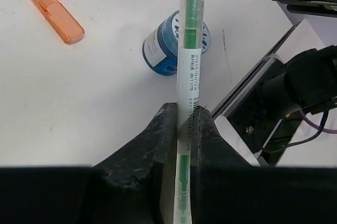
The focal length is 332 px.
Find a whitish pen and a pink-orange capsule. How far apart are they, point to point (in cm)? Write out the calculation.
Whitish pen: at (192, 52), depth: about 13.2 cm
Pink-orange capsule: at (54, 12), depth: about 37.5 cm
Difference in the image plane: about 17.5 cm
Depth difference = 37.5 - 13.2 = 24.3 cm
Distance = sqrt(difference in the image plane^2 + depth difference^2) = sqrt(17.5^2 + 24.3^2) = 29.9 cm
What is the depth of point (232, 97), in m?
0.513
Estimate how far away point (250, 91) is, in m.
0.530
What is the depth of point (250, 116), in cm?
51.0
